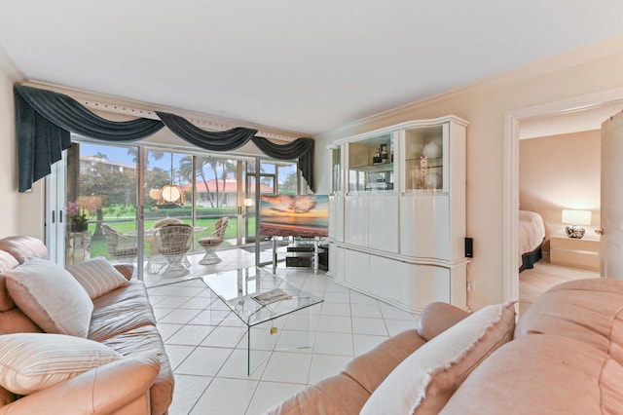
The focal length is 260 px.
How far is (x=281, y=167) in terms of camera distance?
5.06 meters

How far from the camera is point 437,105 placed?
3.07m

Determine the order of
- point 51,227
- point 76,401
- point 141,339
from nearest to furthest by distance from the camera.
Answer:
point 76,401 < point 141,339 < point 51,227

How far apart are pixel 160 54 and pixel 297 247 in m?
3.29

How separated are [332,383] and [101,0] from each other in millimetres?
2468

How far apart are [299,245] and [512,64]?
365 cm

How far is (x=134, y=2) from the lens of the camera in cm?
160

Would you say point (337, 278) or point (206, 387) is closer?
point (206, 387)

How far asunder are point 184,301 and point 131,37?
2.72 meters

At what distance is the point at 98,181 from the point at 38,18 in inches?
84.7

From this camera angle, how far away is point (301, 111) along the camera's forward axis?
3.58 metres

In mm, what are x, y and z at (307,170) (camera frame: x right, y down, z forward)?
(-82, -685, 4875)

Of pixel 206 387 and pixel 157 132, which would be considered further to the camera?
pixel 157 132

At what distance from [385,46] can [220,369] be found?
9.05 ft

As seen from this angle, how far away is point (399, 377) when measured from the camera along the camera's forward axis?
0.70 metres

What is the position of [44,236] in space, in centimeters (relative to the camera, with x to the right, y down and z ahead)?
(-295, 32, 287)

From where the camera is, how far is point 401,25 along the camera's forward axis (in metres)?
1.80

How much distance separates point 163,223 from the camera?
15.3ft

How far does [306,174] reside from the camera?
4.87m

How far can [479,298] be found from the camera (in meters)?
2.80

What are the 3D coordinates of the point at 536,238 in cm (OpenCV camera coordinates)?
(388, 53, 448)

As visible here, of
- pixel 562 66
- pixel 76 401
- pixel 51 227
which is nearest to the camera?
pixel 76 401
